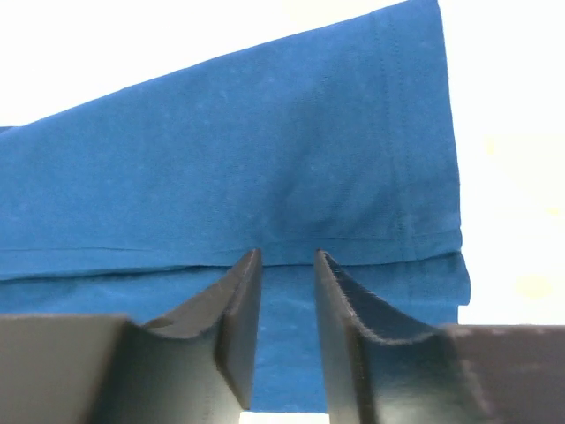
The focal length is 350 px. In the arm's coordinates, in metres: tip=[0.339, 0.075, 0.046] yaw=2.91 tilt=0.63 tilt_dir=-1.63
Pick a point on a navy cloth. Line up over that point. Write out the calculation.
Navy cloth: at (291, 146)
Where the gripper would land: (292, 242)
Gap right in the picture ≈ 0.000 m
Gap up in the picture ≈ 0.047 m
Picture right, in the arm's axes = (cos(yaw), sin(yaw)) = (cos(2.91), sin(2.91)) = (-0.973, 0.230)
Picture up, in the arm's axes = (-sin(yaw), cos(yaw)) = (-0.230, -0.973)
Move = gap right · picture right + gap up · picture up = 0.000 · (-0.973, 0.230) + 0.047 · (-0.230, -0.973) = (-0.011, -0.046) m
New position = tip + move = (0.339, 0.075) + (-0.011, -0.046) = (0.328, 0.029) m
Length of the move = √((-0.011)² + (-0.046)²) = 0.047 m
Lined up to begin with (within 0.02 m)? 0.047 ≥ 0.02, so no
